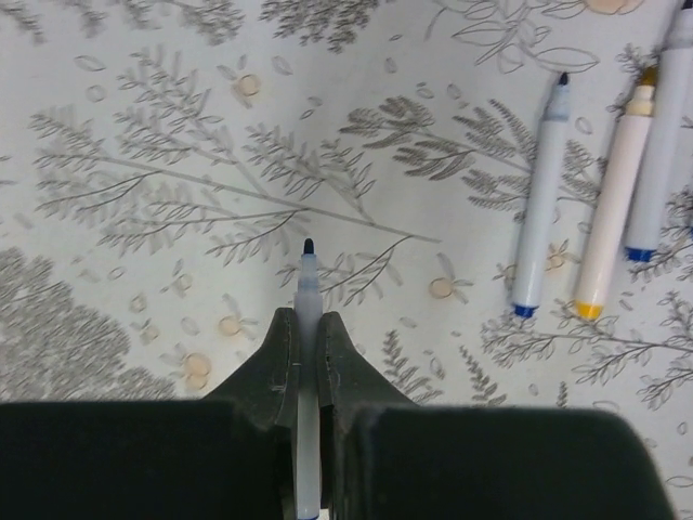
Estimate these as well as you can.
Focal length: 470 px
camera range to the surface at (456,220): 18.2 cm.
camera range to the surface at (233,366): 19.9 cm.
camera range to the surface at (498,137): 17.6 cm.
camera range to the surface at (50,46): 17.6 cm.
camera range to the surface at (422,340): 19.3 cm.
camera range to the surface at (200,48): 17.4 cm.
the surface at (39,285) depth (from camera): 19.6 cm.
